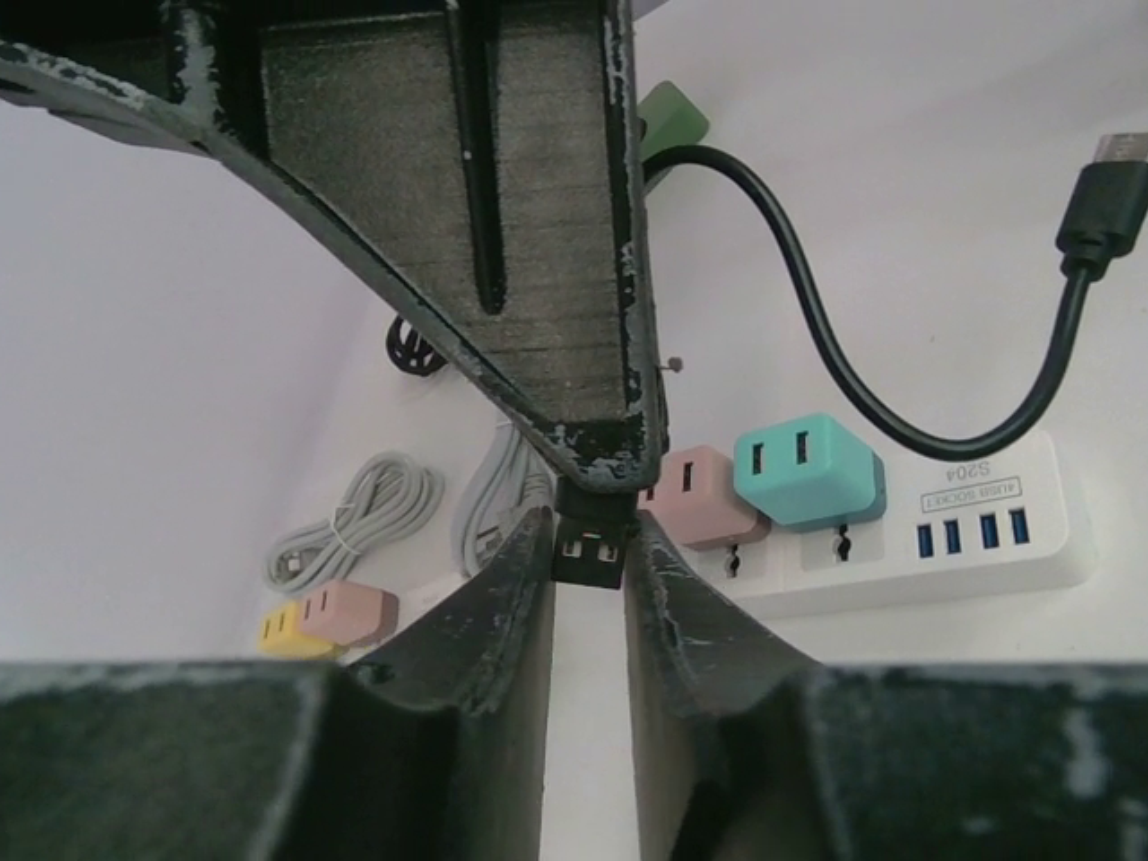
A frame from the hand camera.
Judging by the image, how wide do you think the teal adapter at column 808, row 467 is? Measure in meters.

About 0.054 m across.

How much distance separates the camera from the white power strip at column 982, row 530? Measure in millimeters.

The depth is 261 mm.

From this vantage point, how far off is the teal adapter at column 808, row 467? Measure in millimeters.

Somewhere near 264 mm.

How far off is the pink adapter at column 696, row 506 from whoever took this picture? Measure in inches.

Depth: 11.5 in.

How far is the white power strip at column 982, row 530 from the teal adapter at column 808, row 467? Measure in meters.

Estimated: 0.063 m.

